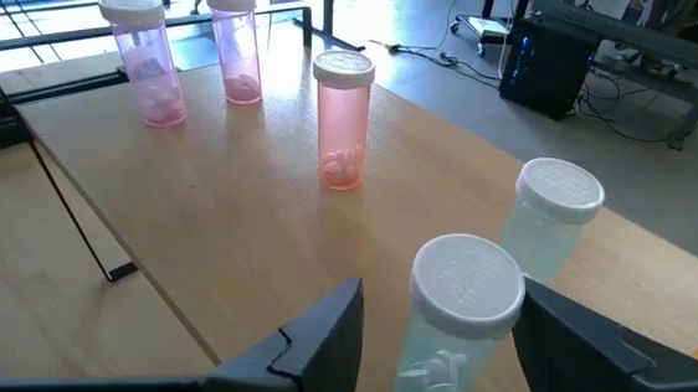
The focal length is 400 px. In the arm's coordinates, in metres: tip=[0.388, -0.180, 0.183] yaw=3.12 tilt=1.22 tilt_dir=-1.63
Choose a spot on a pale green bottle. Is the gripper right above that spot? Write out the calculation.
Pale green bottle: pixel (456, 325)
Spot straight below the gripper: (442, 292)
Gap right in the picture: about -0.002 m
Gap up in the picture: about -0.022 m
Picture right, in the arm's axes = (cos(yaw), sin(yaw)) = (cos(3.12), sin(3.12)) = (-1.000, 0.022)
Picture up, in the arm's axes = (-sin(yaw), cos(yaw)) = (-0.022, -1.000)
Move = gap right * picture right + gap up * picture up = -0.002 * (-1.000, 0.022) + (-0.022) * (-0.022, -1.000) = (0.002, 0.022) m
Target = tip + move = (0.388, -0.180) + (0.002, 0.022) = (0.390, -0.158) m
Distance to move = sqrt(0.002^2 + 0.022^2) = 0.022 m
Lined up (within 0.02 m)? 0.022 >= 0.02, so no
